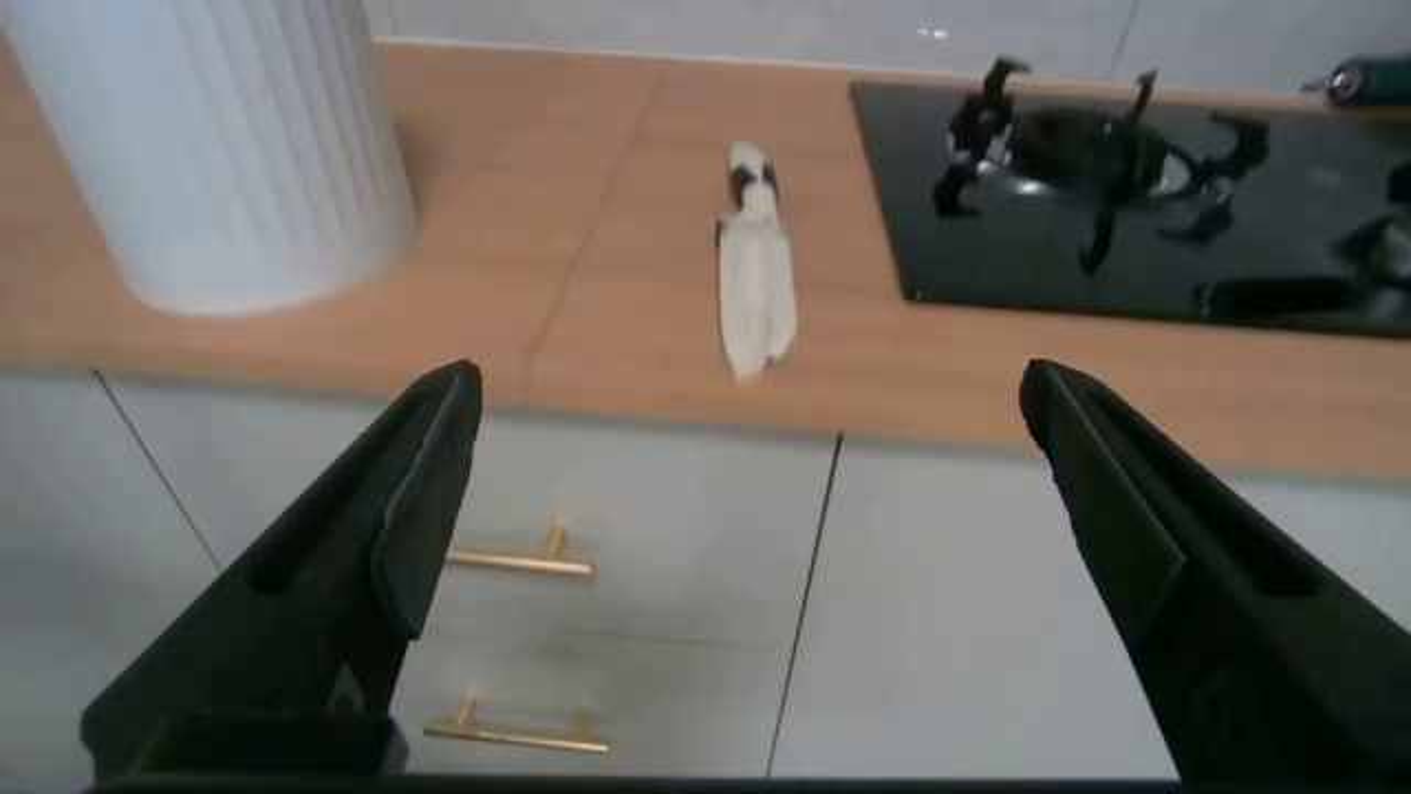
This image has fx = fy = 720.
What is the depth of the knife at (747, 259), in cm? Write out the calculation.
True size ≈ 4.3 cm
Edges: (718, 261), (791, 257)
Size in pixels = √((791 - 718)² + (261 - 257)²) = 73 px
Distance = focal length · true size / size in pixels = 720 · 4.3 / 73 = 42.4 cm
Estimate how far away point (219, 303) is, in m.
0.37
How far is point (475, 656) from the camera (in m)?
0.57
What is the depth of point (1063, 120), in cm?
60.4
